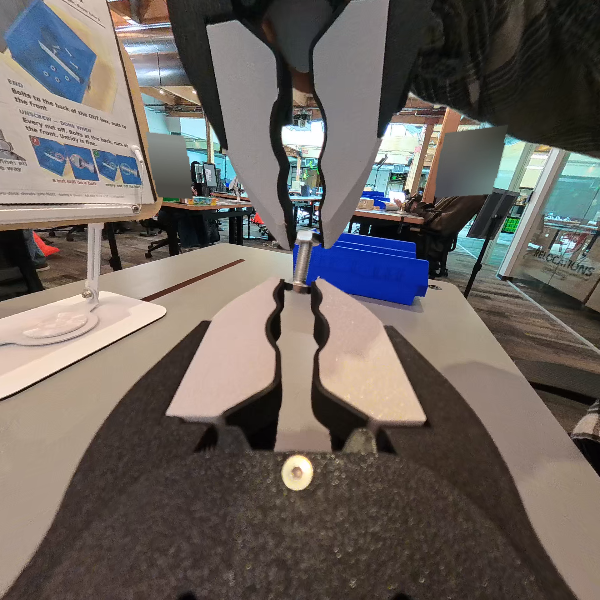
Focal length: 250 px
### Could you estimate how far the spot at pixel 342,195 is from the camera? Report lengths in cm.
11.7 centimetres

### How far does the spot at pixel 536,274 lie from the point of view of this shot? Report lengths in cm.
325.9 centimetres

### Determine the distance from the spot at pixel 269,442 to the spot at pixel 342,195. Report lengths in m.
0.204 metres

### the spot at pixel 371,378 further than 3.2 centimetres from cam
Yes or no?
yes

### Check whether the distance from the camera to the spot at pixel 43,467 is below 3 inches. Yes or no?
no

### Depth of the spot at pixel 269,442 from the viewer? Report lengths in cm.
21.8 centimetres

